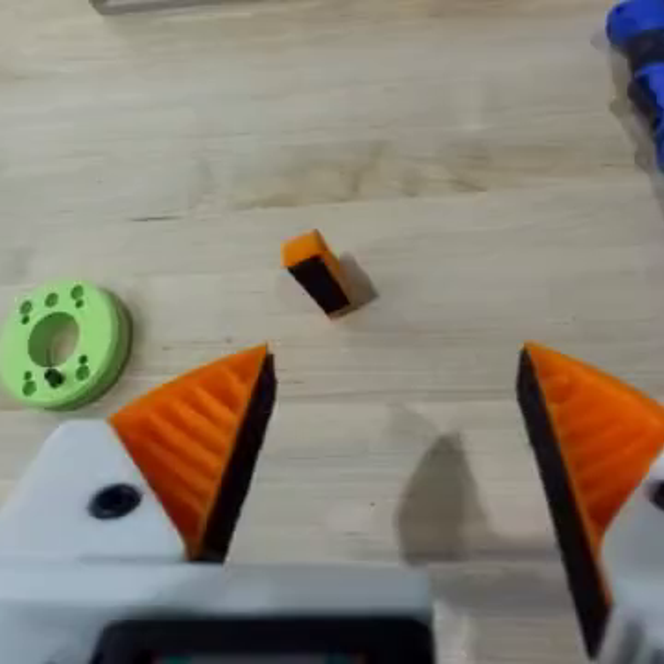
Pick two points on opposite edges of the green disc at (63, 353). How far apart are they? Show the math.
True size ≈ 8.7 cm
Opposite edges: (63, 281), (63, 408)
Size in pixels = 408 − 281 = 127 px
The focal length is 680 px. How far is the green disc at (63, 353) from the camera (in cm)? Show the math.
Depth = focal length × true size ÷ size in pixels = 680 × 8.7 ÷ 127 = 46.6 cm
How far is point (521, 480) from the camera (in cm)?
37.6
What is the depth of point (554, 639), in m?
0.35
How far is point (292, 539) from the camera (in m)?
0.39
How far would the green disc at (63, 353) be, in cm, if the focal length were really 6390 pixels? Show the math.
Depth = focal length × true size ÷ size in pixels = 6390 × 8.7 ÷ 127 = 437.7 cm
